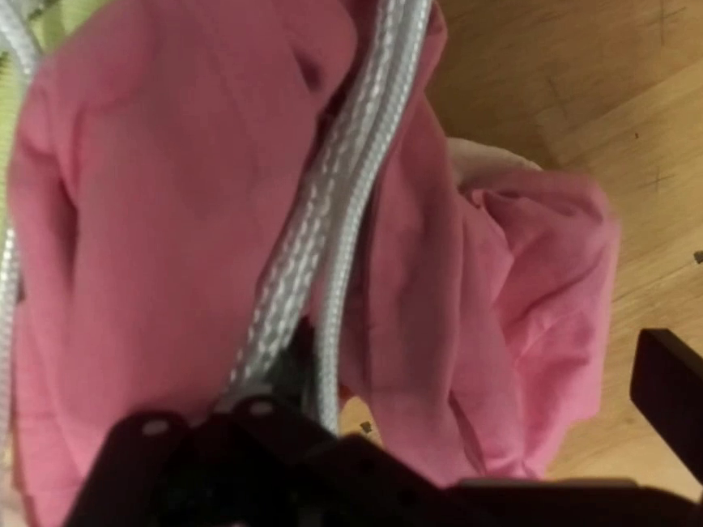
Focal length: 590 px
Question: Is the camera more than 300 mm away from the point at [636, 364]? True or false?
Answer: False

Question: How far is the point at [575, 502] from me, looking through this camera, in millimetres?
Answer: 91 mm.

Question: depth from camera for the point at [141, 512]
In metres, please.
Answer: Looks like 0.087 m.

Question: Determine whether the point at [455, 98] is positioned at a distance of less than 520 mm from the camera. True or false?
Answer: True

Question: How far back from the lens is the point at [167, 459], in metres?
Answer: Estimated at 0.099 m.

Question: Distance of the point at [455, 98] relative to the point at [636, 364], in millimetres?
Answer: Straight line: 113 mm.

